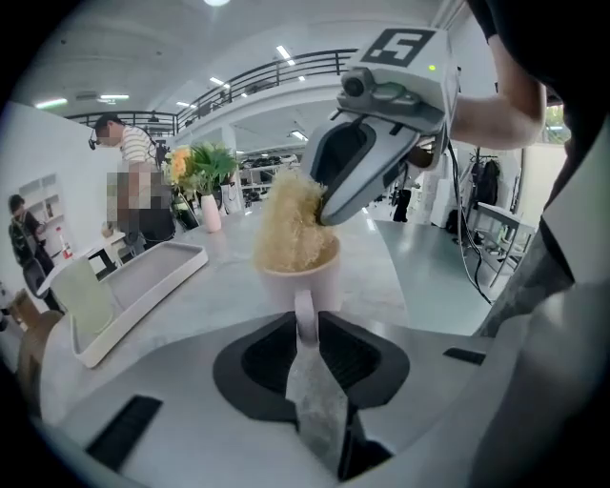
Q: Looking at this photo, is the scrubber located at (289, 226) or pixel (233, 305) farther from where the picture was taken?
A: Pixel (233, 305) is the farther one.
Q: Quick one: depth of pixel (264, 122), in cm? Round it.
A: The camera is 298 cm from pixel (264, 122).
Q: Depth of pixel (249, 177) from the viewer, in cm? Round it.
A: Roughly 337 cm.
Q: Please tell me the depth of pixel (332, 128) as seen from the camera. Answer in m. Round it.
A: I'd say 0.11 m.
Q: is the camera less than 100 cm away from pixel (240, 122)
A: no
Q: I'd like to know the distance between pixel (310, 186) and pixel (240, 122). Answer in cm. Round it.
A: Looks like 431 cm.
